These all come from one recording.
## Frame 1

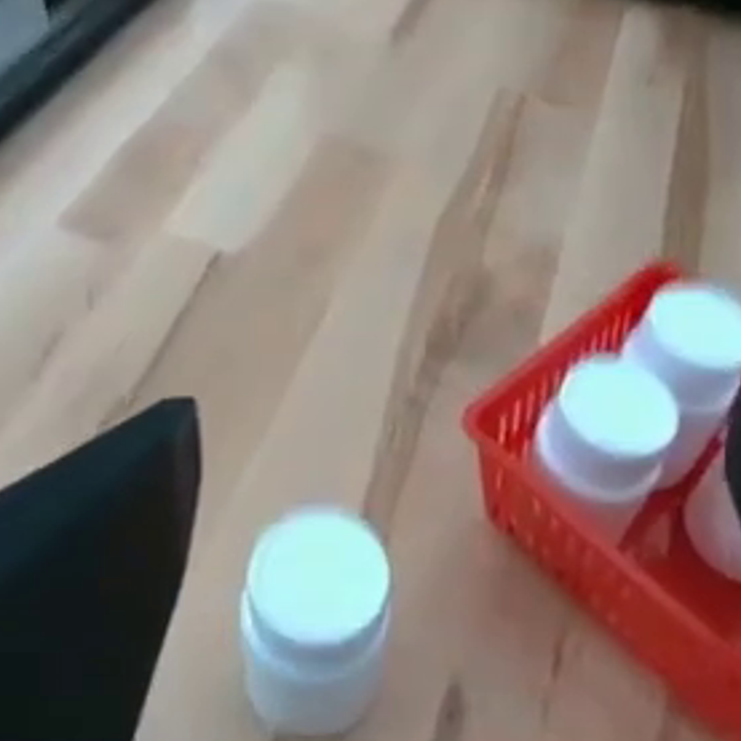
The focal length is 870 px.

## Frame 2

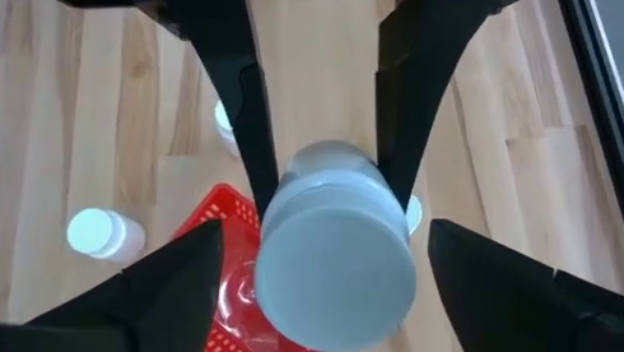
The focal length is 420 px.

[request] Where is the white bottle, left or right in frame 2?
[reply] Left.
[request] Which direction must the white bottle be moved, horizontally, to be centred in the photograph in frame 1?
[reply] Left.
